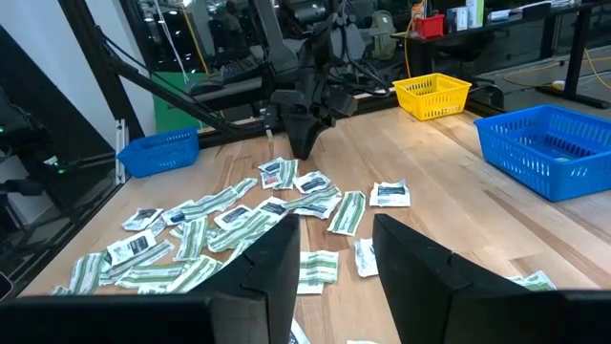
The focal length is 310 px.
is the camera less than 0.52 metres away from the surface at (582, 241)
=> yes
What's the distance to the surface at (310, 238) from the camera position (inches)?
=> 14.1 inches or so.
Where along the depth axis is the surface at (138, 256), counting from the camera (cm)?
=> Around 38.6 centimetres.
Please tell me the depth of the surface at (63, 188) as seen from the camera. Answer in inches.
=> It's about 28.9 inches away.
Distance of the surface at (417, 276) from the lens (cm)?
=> Looks like 7.1 centimetres.
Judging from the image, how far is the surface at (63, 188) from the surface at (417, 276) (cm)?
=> About 90.3 centimetres apart.
